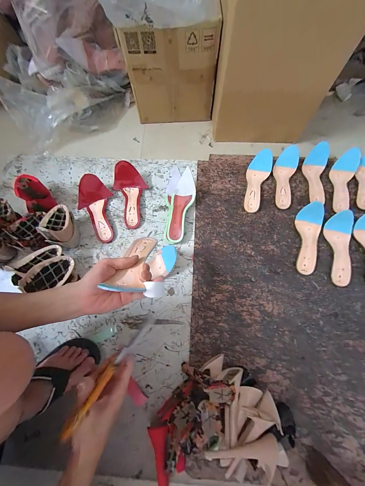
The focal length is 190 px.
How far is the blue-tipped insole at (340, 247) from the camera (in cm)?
55.1
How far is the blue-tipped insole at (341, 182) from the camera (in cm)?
63.0
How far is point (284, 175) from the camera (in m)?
0.62
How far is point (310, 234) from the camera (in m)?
0.52
